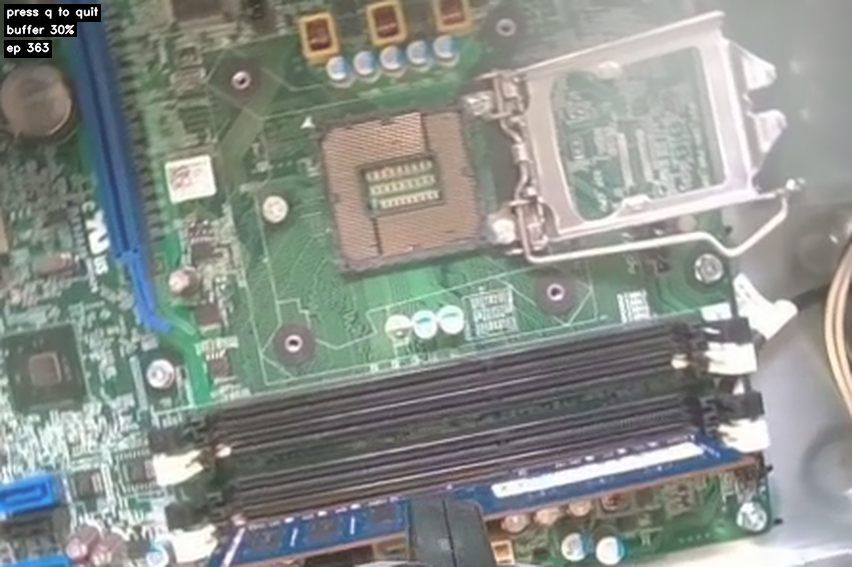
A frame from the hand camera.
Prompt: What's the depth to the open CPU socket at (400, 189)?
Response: 8.3 in

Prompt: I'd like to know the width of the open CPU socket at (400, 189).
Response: 1.6 in

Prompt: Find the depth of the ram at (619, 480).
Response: 7.2 in

